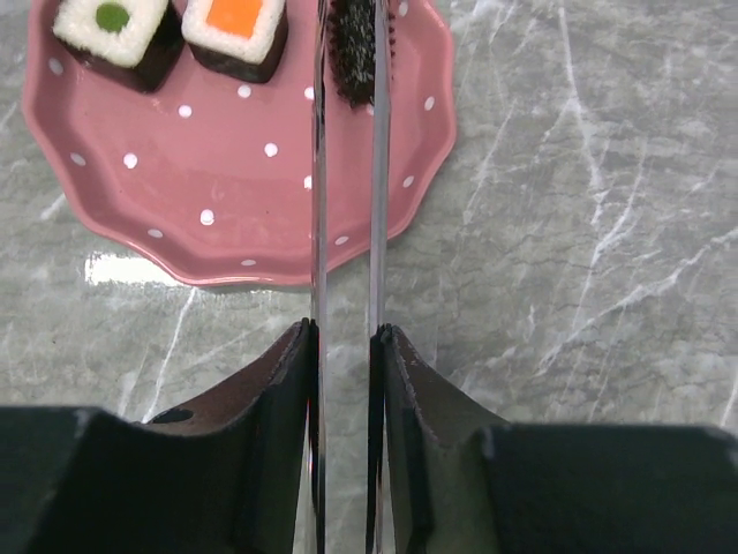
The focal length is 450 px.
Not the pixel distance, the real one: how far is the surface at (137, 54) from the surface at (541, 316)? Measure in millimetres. 230
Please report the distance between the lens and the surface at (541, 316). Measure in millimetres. 242
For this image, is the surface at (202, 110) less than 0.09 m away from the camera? No.
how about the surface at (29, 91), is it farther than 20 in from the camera No.
